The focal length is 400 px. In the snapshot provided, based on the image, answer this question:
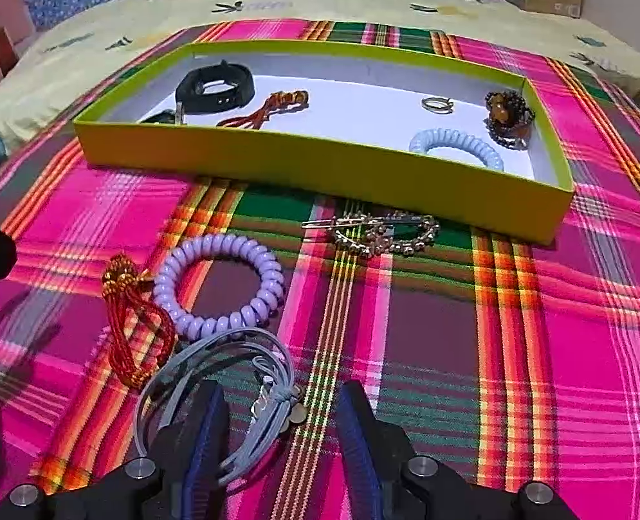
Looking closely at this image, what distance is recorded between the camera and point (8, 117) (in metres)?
0.47

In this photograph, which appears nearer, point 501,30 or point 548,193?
point 548,193

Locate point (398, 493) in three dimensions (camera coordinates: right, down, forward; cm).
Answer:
(1.7, 4.8, 7.1)

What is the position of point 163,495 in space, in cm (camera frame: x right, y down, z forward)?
(-3.1, 4.8, 6.6)

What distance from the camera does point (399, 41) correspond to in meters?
0.37

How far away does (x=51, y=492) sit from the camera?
93 millimetres

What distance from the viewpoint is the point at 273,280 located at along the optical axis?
0.489ft

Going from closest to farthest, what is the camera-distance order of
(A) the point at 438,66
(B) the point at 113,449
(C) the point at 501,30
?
1. (B) the point at 113,449
2. (A) the point at 438,66
3. (C) the point at 501,30

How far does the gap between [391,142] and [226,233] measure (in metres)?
0.11

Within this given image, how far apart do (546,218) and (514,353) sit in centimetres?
6.6

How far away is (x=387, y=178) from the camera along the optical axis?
0.17 metres

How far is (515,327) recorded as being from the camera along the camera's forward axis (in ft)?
0.47

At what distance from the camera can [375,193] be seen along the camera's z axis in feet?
0.59

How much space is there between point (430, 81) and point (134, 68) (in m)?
0.29

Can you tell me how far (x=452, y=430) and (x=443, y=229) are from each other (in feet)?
0.31

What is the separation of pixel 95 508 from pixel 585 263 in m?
0.21

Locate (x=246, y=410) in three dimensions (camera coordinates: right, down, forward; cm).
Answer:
(-2.3, 4.9, 12.1)

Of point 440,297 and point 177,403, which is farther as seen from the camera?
point 440,297

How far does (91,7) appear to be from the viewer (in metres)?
1.06

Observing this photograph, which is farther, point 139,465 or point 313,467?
point 313,467

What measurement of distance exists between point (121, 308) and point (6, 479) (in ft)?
0.28

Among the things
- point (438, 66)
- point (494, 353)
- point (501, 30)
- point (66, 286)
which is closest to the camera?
point (494, 353)

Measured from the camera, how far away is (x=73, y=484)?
0.315 ft
